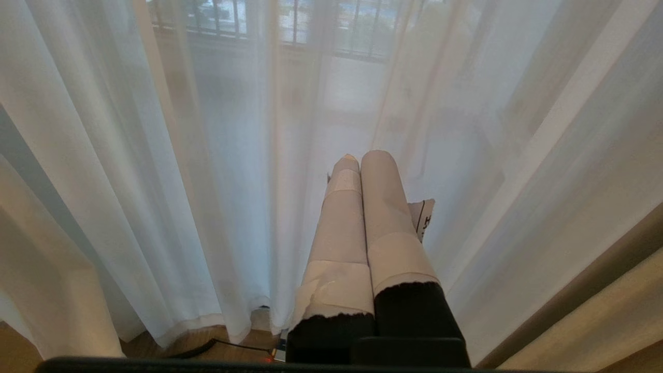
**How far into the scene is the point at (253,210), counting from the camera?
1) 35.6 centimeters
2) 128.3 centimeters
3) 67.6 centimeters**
3

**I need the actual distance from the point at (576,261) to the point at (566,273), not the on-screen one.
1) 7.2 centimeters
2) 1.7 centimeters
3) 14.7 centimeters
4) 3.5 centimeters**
4

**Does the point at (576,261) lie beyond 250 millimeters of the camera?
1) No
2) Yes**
2

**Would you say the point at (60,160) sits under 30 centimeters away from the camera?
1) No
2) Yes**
1

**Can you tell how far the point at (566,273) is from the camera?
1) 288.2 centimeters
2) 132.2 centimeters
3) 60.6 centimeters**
3

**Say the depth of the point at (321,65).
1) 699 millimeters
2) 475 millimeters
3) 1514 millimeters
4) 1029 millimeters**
2

